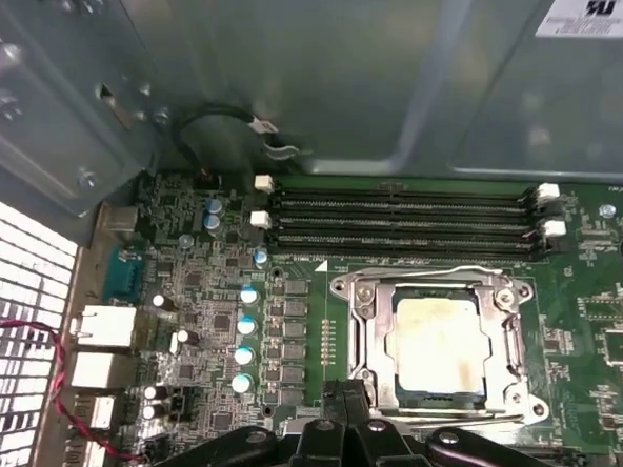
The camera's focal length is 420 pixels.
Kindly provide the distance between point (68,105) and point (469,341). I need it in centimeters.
18.9
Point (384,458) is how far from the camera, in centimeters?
9.3
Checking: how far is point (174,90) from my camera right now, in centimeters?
17.4
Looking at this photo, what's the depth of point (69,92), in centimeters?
13.4
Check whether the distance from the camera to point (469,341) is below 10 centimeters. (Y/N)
N
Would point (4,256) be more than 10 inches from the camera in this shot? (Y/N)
N
